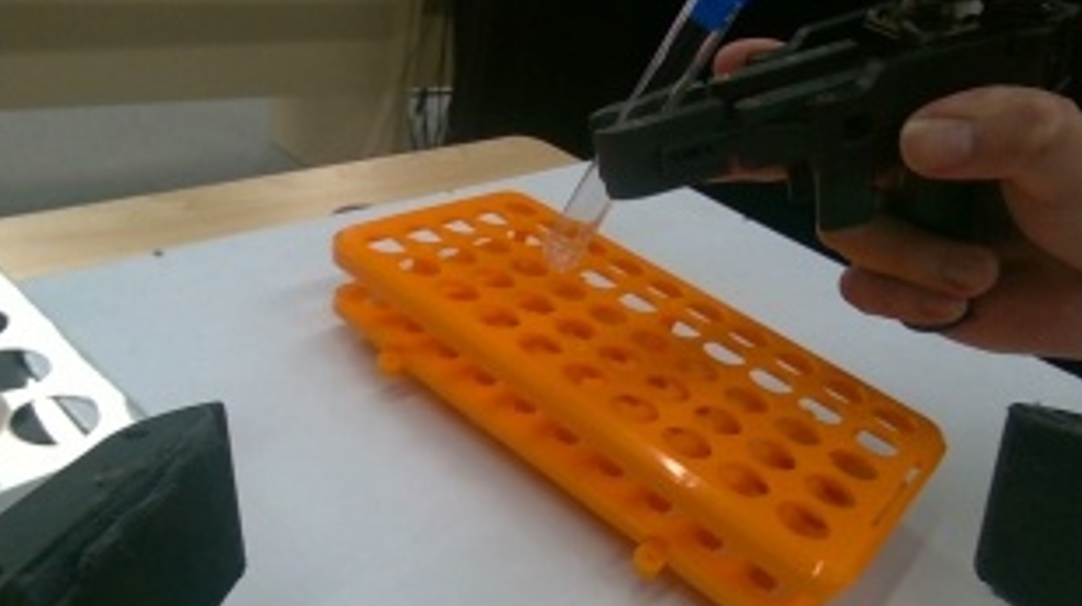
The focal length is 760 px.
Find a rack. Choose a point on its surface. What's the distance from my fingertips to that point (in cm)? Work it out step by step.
Where the fingertips would meet: at (595, 430), depth ≈ 11.2 cm
Rack: at (663, 418), depth ≈ 26.8 cm
Ahead = object depth − fingertip depth = 26.8 − 11.2 = 15.6 cm
Right of the fingertips ≈ 3.8 cm
Down from the fingertips ≈ -0.1 cm
Straight-line distance = √(ahead² + right² + down²) = √(15.6² + 3.8² + (-0.1)²) = 16.1 cm
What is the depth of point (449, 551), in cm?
26.6
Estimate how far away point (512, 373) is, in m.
0.28
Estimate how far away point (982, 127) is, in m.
0.21
